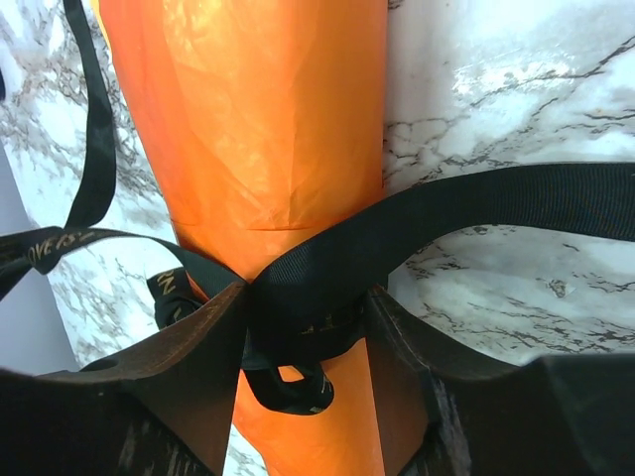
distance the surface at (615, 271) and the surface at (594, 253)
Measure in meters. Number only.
0.008
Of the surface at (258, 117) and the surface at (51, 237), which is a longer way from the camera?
surface at (51, 237)
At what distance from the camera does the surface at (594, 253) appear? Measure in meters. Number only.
0.126
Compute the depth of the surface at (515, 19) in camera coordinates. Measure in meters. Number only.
0.120
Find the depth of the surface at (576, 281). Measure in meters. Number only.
0.132
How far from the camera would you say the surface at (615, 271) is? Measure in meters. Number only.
0.124
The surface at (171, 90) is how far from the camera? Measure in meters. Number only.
0.121
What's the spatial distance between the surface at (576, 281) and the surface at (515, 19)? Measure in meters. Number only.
0.088
